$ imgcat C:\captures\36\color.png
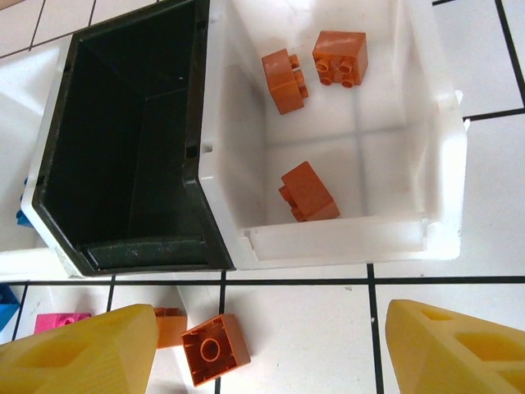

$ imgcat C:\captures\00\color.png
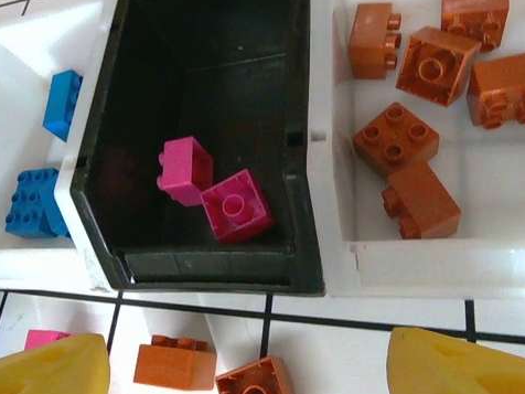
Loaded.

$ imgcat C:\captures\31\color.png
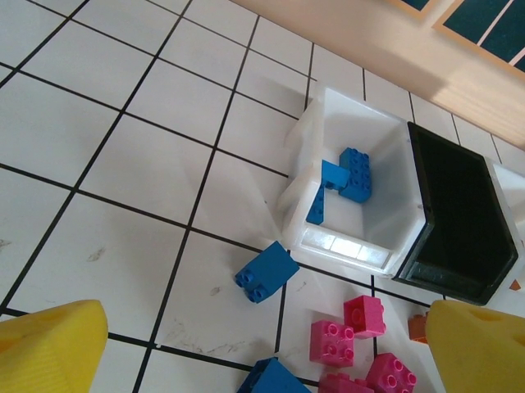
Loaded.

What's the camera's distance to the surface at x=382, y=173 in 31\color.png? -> Around 376 mm.
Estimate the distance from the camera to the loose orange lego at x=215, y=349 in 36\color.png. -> It's about 198 mm away.
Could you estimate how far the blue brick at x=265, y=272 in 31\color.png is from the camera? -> I'd estimate 265 mm.
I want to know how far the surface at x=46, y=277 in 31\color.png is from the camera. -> About 231 mm from the camera.
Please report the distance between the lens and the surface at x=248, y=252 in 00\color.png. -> Close to 208 mm.
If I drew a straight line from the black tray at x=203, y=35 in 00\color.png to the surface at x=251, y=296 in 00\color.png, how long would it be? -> I get 171 mm.
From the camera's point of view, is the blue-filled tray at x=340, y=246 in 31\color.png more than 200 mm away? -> yes
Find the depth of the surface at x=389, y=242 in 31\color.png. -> I'd say 324 mm.
